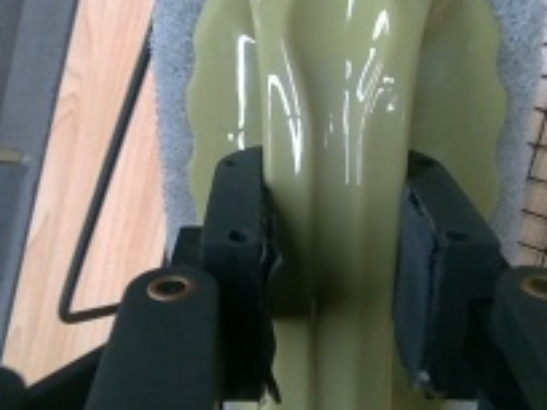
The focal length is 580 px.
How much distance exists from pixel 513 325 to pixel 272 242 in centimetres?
3.5

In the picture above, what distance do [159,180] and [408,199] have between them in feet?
0.85

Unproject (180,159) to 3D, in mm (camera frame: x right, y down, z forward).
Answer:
(-21, -10, 132)

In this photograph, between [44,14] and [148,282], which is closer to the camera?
[148,282]

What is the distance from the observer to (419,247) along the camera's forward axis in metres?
0.08

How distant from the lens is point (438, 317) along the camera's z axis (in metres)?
0.08

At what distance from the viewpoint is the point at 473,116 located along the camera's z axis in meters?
0.10

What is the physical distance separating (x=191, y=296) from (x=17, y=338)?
39.2 cm

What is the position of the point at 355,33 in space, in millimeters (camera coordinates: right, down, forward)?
(12, -25, 84)

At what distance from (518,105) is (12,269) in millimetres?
1484

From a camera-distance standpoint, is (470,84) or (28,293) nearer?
(470,84)

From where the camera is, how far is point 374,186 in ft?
0.29

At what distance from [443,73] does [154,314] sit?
0.06 metres

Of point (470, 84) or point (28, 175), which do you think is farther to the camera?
point (28, 175)

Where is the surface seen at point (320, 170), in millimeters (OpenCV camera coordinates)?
(7, -5, 89)

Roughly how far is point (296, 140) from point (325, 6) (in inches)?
0.81

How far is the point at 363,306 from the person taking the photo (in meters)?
0.09

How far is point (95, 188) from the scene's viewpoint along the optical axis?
1.193ft

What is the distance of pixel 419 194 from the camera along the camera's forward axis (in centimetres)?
8.7

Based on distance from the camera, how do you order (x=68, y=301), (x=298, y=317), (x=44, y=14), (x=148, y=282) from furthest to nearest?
(x=44, y=14)
(x=68, y=301)
(x=298, y=317)
(x=148, y=282)

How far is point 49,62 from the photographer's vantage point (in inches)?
52.57

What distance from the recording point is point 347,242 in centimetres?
9.0

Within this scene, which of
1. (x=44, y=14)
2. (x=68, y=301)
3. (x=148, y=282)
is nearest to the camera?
(x=148, y=282)
